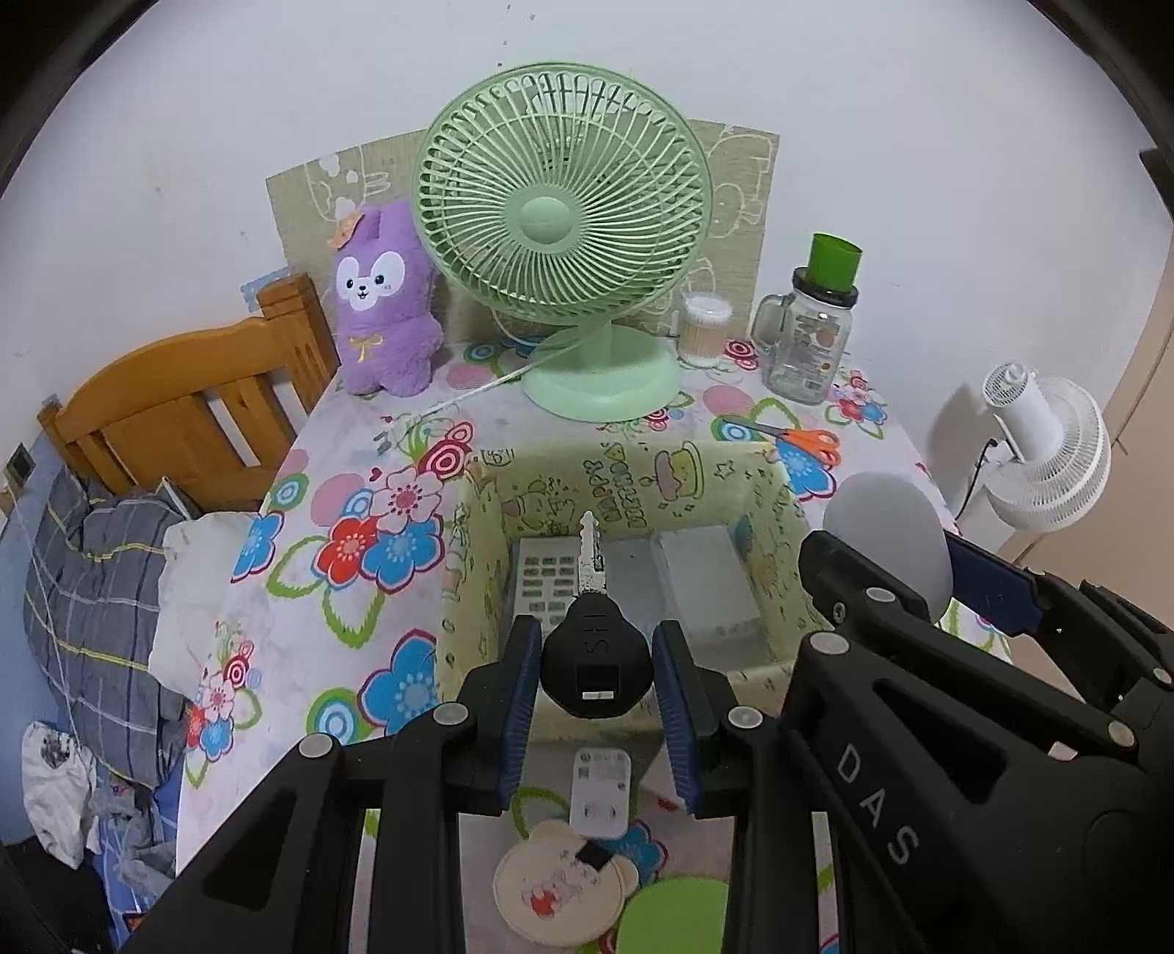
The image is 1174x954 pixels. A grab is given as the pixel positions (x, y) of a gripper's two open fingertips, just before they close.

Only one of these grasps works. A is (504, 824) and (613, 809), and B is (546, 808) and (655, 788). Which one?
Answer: B

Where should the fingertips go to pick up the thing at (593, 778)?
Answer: [[555, 794], [646, 796]]

